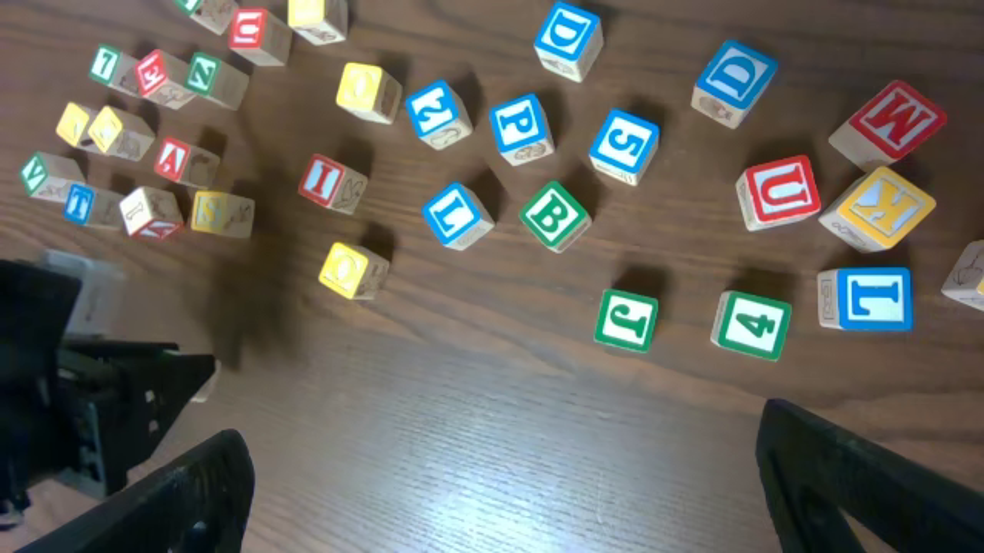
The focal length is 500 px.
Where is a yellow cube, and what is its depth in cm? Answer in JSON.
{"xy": [354, 269], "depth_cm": 32.8}
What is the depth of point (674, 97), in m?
0.302
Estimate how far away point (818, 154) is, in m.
0.277
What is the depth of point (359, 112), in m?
0.346
